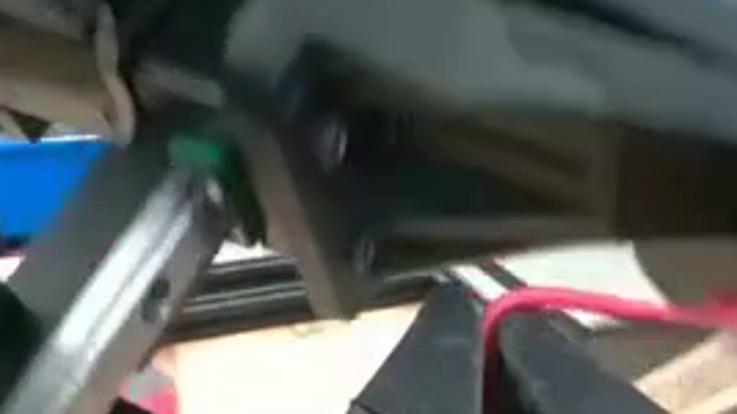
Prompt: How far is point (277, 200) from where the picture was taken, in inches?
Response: 4.2 inches

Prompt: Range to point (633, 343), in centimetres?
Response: 10.6 centimetres

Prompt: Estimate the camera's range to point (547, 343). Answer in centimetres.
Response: 9.0 centimetres

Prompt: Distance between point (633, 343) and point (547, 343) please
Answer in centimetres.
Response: 2.1 centimetres

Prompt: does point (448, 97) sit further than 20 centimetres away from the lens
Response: No

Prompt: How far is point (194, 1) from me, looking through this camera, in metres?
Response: 0.110 metres

